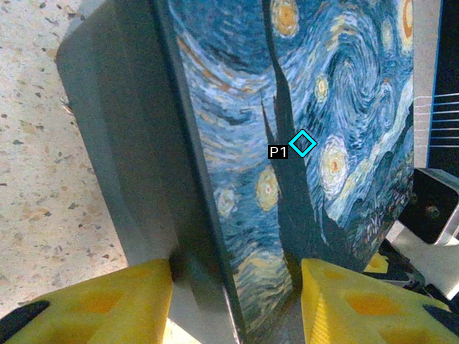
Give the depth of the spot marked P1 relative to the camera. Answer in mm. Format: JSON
{"answer_mm": 83}
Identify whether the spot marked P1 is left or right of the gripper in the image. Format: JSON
{"answer": "right"}
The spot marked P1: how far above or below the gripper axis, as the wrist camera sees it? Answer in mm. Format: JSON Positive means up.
{"up_mm": 42}
